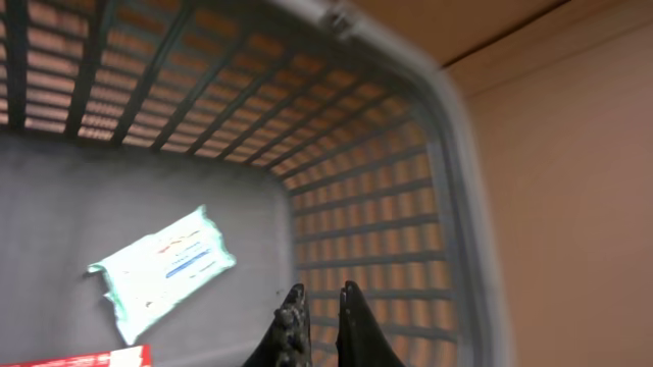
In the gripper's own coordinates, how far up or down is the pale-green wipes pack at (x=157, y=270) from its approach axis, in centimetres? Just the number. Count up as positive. -15.5
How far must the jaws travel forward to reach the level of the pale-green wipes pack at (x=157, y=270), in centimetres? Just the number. 19.1
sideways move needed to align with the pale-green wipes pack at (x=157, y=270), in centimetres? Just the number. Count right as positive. -17.3
